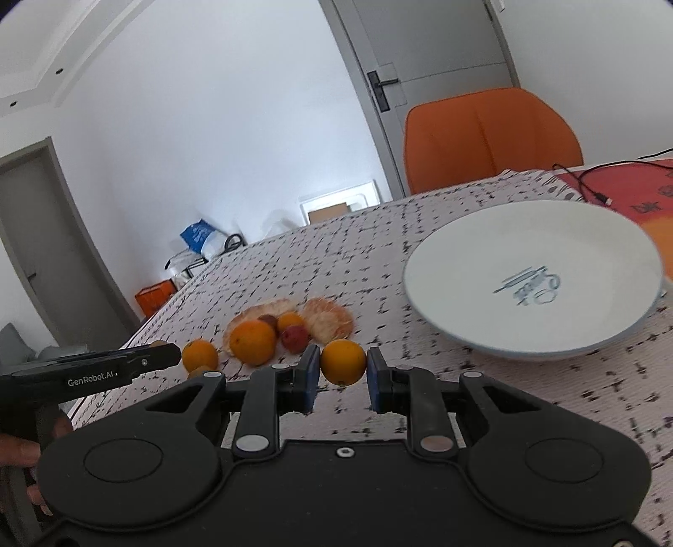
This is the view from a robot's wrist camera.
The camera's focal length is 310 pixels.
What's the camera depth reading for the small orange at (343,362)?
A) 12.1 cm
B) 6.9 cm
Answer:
A)
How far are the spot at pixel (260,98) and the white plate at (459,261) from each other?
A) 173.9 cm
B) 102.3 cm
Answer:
A)
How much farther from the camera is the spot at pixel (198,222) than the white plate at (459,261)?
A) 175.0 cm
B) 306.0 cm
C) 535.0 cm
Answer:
A)
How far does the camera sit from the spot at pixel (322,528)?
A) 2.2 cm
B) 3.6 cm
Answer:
B)
